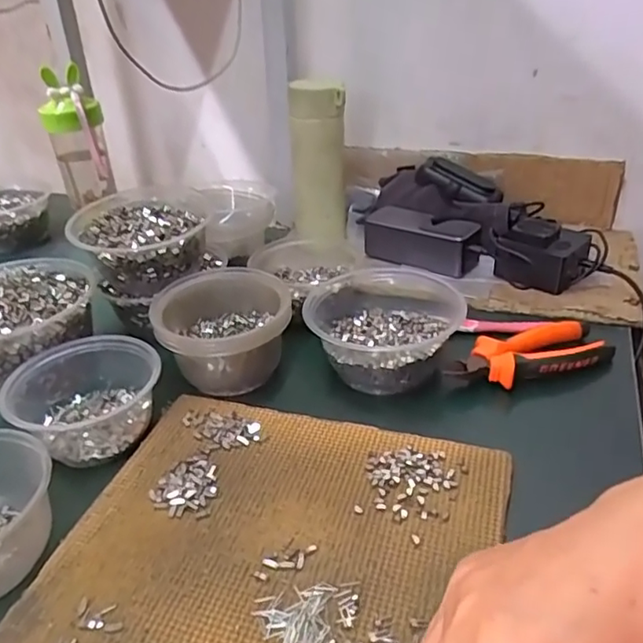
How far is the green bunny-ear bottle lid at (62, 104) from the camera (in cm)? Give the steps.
Opposite edges: (71, 61), (71, 132)
Actual size across the view ≈ 8.9 cm
Apparent size = 132 − 61 = 71 px
Focal length ≈ 590 px
Depth = focal length × actual size / apparent size = 590 × 8.9 / 71 = 74.0 cm
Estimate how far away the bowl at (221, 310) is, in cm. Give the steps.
Opposite edges: (149, 315), (292, 315)
Actual size across the view ≈ 12.5 cm
Apparent size = 292 − 149 = 143 px
Depth = focal length × actual size / apparent size = 590 × 12.5 / 143 = 51.6 cm
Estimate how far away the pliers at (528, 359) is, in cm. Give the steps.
Opposite edges: (441, 372), (604, 341)
Actual size across the view ≈ 14.4 cm
Apparent size = √((604 − 441)² + (372 − 341)²) = 166 px
Depth = focal length × actual size / apparent size = 590 × 14.4 / 166 = 51.2 cm
